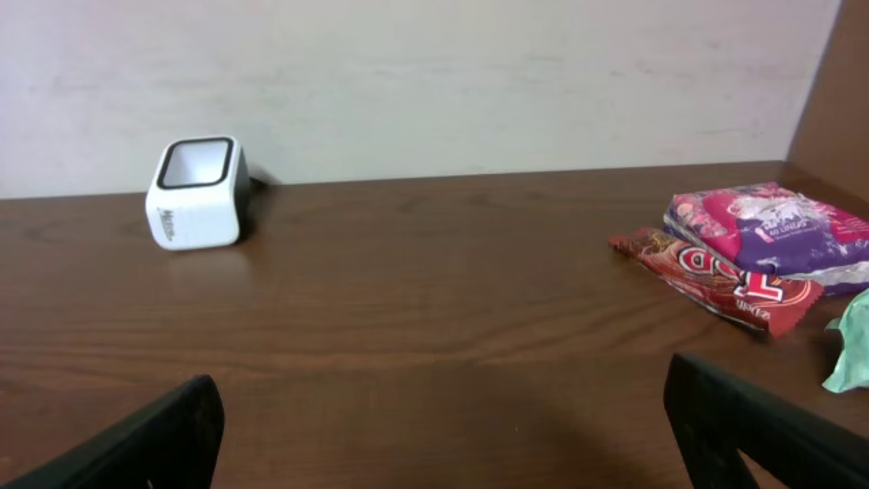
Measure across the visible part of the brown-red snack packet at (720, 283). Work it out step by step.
Real size ≈ 16.1 cm
Edge pixels: (618, 250), (805, 312)
Apparent size = √((805 - 618)² + (312 - 250)²) = 197 px
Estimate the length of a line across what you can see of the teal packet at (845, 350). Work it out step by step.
Real size ≈ 5.2 cm
Edge pixels: (845, 310), (845, 390)
Apparent size = 390 - 310 = 80 px
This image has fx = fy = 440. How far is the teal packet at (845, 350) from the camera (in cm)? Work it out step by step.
Distance from the camera = focal length · real size / apparent size = 440 · 5.2 / 80 = 28.6 cm
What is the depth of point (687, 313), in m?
0.362
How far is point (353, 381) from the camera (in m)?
0.314
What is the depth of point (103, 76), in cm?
52.9
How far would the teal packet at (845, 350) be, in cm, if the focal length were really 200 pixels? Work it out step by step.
Distance from the camera = focal length · real size / apparent size = 200 · 5.2 / 80 = 13.0 cm
